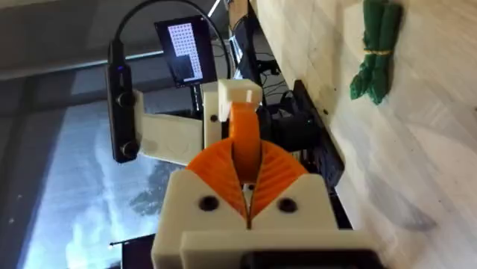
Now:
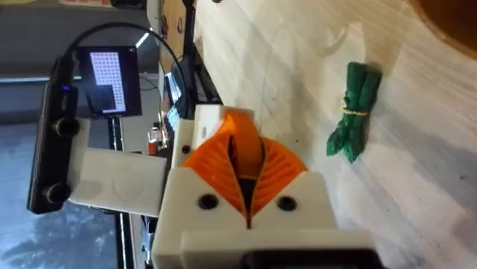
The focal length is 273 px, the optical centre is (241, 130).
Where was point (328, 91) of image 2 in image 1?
[358, 34]
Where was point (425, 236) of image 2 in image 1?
[444, 174]
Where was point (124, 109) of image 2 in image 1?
[201, 76]
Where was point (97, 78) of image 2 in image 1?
[176, 49]
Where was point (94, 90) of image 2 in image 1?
[175, 62]
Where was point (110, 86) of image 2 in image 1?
[188, 56]
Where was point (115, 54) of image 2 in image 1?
[189, 24]
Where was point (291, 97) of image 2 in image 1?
[328, 45]
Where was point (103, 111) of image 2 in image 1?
[184, 80]
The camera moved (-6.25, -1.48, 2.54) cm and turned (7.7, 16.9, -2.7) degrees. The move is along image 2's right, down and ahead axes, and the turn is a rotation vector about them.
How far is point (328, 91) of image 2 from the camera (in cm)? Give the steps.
In image 1: (358, 34)
Lens distortion: small
Corrected for the turn = (358, 34) rotated by (-7.7, -16.9, 2.7) degrees = (272, 83)
Shift in x = 272 - 328 = -56 px
Pixels from centre = 272 - 241 = 31 px
Depth = (focal length * move right - pixels from centre * move ahead) / shift = (273 * (-6.25) - 31 * 2.54) / (-56) = (-1706.25 - 78.74) / (-56) = -1784.99 / (-56) = 31.9 cm
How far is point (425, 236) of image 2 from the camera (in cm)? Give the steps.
In image 1: (444, 174)
Lens distortion: small
Corrected for the turn = (444, 174) rotated by (-7.7, -16.9, 2.7) degrees = (340, 210)
Shift in x = 340 - 425 = -85 px
Pixels from centre = 340 - 241 = 99 px
Depth = (focal length * move right - pixels from centre * move ahead) / shift = (273 * (-6.25) - 99 * 2.54) / (-85) = (-1706.25 - 251.46) / (-85) = -1957.71 / (-85) = 23.0 cm
